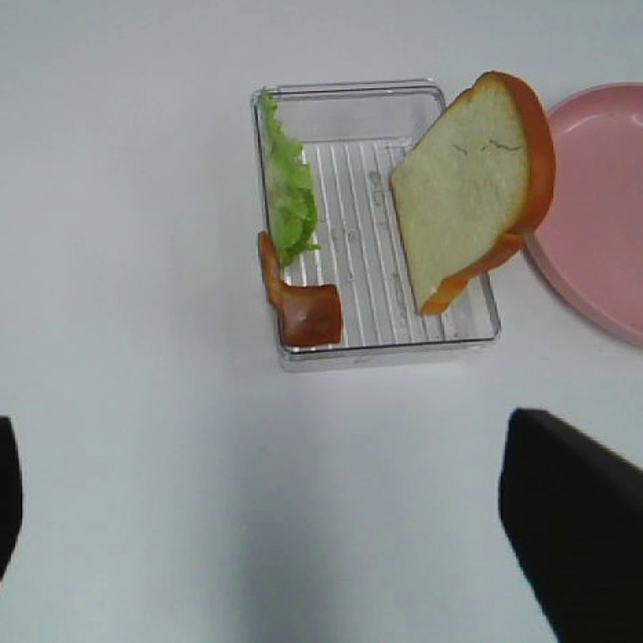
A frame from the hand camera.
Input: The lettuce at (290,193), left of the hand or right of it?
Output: Right.
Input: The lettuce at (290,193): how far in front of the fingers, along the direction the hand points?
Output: 29.3 cm.
